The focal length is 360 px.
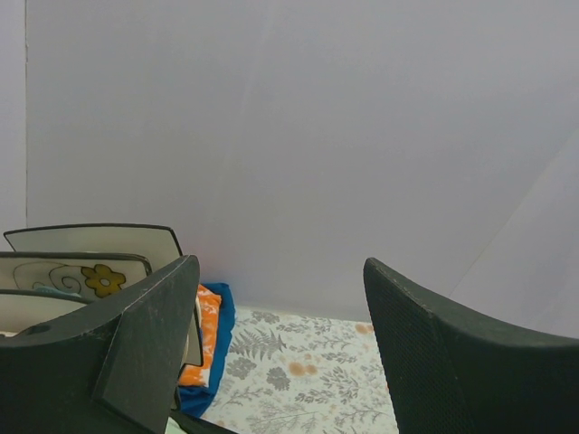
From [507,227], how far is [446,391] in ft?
3.671

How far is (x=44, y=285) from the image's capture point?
0.376m

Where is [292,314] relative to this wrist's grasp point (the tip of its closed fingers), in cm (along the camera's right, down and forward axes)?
(3.1, 25.2, 87.1)

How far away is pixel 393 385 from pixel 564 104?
1.026 m

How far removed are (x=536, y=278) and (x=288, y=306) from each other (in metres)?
0.659

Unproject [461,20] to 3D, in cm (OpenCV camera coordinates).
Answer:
(35.6, -39.7, 69.5)

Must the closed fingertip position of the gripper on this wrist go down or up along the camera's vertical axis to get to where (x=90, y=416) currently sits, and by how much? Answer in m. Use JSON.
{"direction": "down", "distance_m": 0.022}

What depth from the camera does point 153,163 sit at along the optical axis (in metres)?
0.743

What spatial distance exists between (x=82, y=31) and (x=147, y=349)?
0.692m

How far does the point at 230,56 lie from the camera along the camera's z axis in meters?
0.661

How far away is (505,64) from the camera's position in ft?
2.495

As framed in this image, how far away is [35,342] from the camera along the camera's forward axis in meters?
0.055

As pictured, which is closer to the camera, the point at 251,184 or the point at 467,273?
the point at 251,184

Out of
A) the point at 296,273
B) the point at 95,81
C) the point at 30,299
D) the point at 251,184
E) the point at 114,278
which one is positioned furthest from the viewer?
the point at 296,273

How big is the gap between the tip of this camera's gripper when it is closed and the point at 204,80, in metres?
0.617

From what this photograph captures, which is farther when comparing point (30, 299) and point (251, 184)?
point (251, 184)

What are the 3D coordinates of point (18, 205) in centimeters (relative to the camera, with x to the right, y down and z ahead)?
(-52.3, -2.9, 69.5)

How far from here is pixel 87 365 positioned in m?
0.066

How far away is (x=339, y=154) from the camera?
80.6 cm

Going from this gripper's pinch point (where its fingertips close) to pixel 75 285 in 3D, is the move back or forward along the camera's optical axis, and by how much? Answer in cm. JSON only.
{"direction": "forward", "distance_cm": 22.2}

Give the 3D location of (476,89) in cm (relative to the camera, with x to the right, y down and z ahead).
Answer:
(43.1, -29.2, 77.9)

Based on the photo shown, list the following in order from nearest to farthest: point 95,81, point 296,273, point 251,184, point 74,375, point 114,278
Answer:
point 74,375
point 114,278
point 95,81
point 251,184
point 296,273

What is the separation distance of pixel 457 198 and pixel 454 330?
96.6 cm

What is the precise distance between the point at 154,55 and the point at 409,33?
1.609 feet

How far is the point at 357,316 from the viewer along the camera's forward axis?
1100 mm

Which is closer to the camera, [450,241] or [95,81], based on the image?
[95,81]

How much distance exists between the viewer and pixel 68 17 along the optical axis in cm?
58.6
